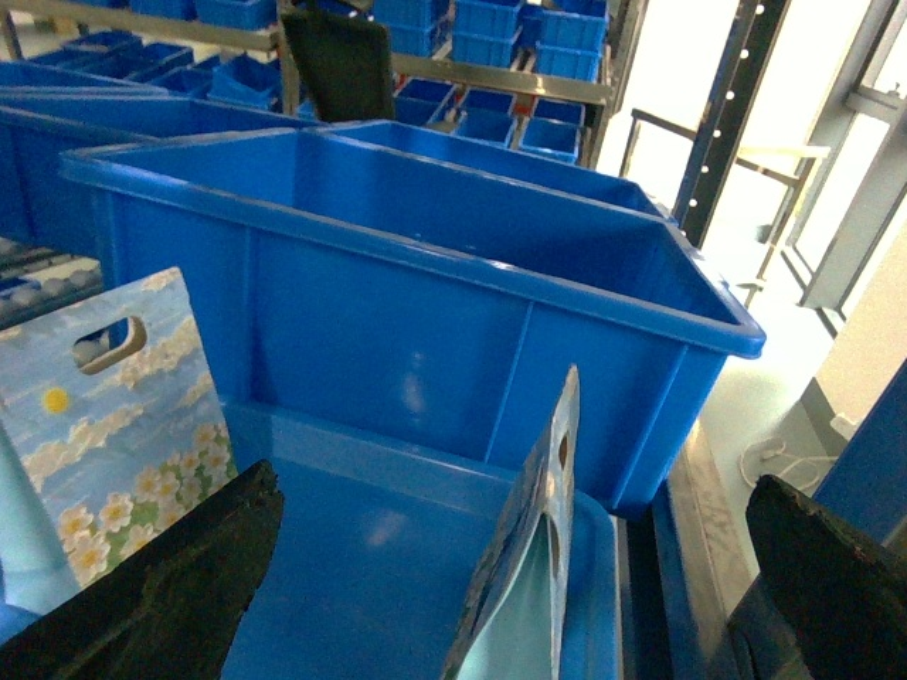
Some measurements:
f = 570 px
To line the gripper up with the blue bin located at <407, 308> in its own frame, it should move 1.9 inches left and 3.4 inches down.
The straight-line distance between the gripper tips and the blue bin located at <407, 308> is 10.6 inches.
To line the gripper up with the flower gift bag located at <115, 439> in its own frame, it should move 7.0 inches left and 4.1 inches down.
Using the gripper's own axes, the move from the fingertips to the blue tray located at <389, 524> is 2.4 inches left, 8.5 inches down and 7.6 inches forward.
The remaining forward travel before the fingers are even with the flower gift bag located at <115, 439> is 5.5 inches.
